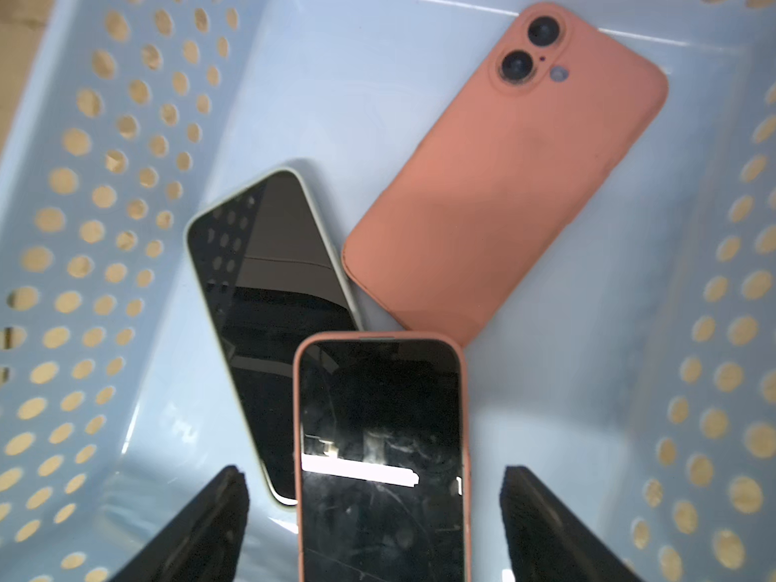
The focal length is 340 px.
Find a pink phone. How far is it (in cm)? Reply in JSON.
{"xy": [501, 192], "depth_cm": 15.3}
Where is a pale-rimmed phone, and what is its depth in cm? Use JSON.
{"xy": [263, 301], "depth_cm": 17.2}
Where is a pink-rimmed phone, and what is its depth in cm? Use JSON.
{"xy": [380, 456], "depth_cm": 14.7}
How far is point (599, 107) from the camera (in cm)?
14.8
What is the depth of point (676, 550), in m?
0.108
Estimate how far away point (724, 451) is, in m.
0.103
